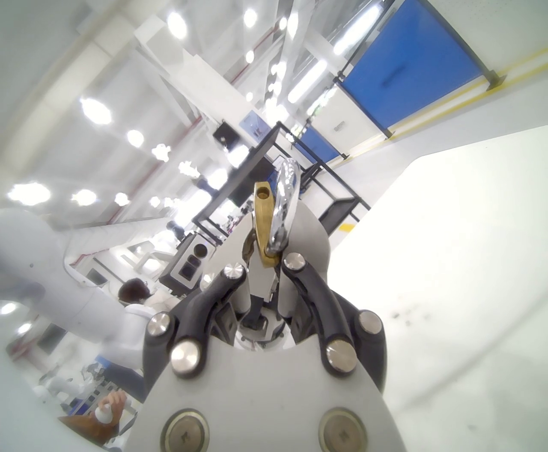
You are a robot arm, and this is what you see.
Point x=176, y=139 closer than point x=343, y=157? Reply YES or NO. NO.
Point x=111, y=155 closer than point x=256, y=83? Reply YES or NO. YES.
Point x=134, y=177 closer than point x=85, y=74? Reply YES or NO. NO.
How far into the scene is point x=191, y=129, counting from the camera? Tell me briefly. The z-distance from the camera to point x=191, y=129 is 4.8 m.
In the actual world, point x=256, y=83 is how far from point x=176, y=139? Tell me briefly. The real-world distance between point x=256, y=83 and point x=176, y=139 is approximately 2.4 m.
Please compute the straight-line distance between point x=85, y=74 and point x=134, y=177. Tell me briefly. Taking depth into account, point x=85, y=74 and point x=134, y=177 are 2.5 m apart.
